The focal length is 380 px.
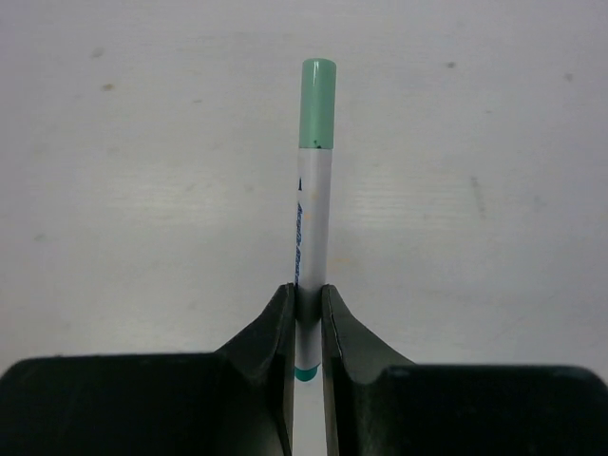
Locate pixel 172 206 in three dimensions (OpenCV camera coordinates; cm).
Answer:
(-10.3, -2.0, 27.6)

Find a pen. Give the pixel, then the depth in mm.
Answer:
[311, 218], 135 mm

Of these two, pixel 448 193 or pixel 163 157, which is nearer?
pixel 448 193

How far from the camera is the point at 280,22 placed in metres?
0.270

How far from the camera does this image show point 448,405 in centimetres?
3.2

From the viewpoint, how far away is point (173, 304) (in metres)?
0.275

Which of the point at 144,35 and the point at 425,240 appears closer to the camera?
the point at 425,240

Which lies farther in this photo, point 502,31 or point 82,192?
point 82,192

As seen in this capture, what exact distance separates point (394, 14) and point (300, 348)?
24.0 centimetres

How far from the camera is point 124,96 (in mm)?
282

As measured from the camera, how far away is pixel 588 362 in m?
0.244

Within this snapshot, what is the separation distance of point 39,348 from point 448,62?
37.1cm

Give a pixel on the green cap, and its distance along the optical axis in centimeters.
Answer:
(318, 104), 12.8 centimeters

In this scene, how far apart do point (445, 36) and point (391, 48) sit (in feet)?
0.122

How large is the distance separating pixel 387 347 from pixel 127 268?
248 mm

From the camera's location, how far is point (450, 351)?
0.254 meters

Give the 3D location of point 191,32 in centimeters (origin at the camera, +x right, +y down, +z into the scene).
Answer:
(-9.0, -15.0, 27.7)

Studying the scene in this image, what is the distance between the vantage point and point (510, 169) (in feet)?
0.824

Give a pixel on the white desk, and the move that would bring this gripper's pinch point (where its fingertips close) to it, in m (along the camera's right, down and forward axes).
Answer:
(123, 190), offset (-0.140, -0.051, 0.131)

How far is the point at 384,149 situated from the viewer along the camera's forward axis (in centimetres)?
26.0
